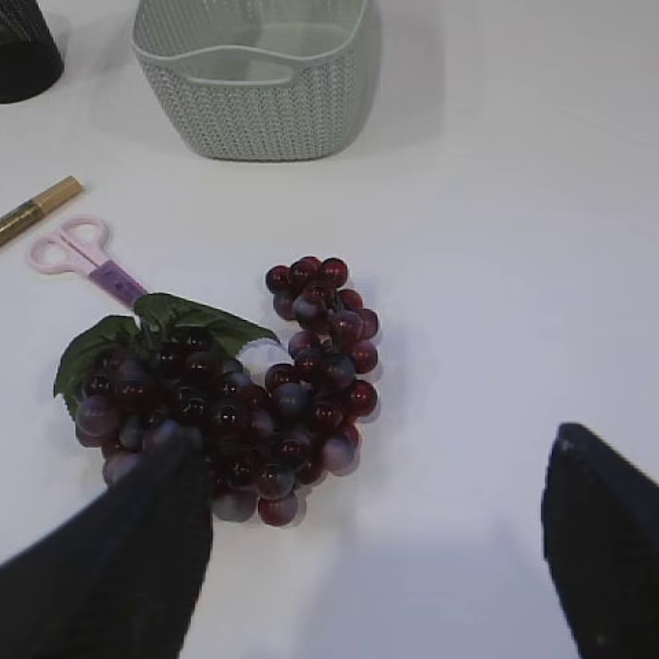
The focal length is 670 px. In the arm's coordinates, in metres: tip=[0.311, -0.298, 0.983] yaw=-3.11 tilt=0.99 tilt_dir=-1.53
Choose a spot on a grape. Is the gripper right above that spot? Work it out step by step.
Grape: at (234, 398)
Spot straight below the gripper: (373, 617)
Gap right in the image ≈ -0.062 m
Gap up in the image ≈ 0.087 m
Image right, in the arm's axes = (cos(yaw), sin(yaw)) = (cos(-3.11), sin(-3.11)) = (-1.000, -0.032)
Image up, in the arm's axes = (-sin(yaw), cos(yaw)) = (0.032, -1.000)
Move = gap right × image right + gap up × image up = -0.062 × (-1.000, -0.032) + 0.087 × (0.032, -1.000) = (0.065, -0.085) m
New position = tip + move = (0.311, -0.298) + (0.065, -0.085) = (0.376, -0.383) m
Distance to move = √(0.065² + (-0.085)²) = 0.107 m
Lined up (within 0.02 m)? 0.107 ≥ 0.02, so no
